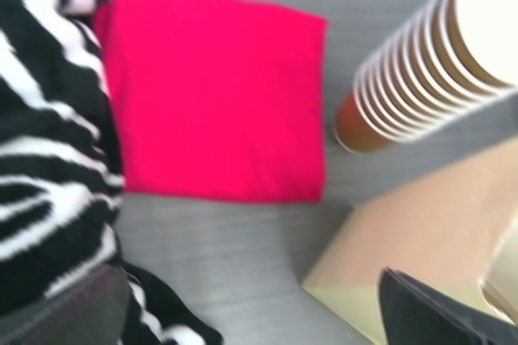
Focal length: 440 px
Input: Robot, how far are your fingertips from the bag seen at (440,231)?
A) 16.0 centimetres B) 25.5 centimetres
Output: A
